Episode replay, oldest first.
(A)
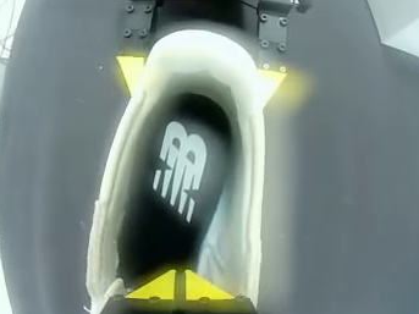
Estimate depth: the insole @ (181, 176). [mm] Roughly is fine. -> 159
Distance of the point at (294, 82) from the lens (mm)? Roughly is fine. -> 208
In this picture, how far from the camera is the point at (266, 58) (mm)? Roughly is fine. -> 159
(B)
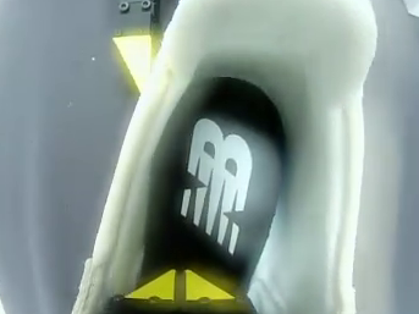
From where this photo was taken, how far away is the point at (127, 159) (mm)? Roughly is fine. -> 71
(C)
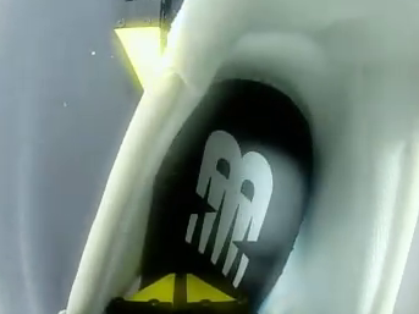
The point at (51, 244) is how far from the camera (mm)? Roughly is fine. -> 124
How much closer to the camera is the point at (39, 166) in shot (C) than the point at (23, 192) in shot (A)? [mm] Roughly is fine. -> 59
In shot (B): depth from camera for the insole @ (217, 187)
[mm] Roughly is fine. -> 113
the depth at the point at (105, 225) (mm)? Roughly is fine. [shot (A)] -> 103
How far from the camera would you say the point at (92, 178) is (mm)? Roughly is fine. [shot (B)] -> 145
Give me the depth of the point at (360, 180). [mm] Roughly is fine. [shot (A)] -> 208
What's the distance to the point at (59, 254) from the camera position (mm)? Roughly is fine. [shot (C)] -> 124
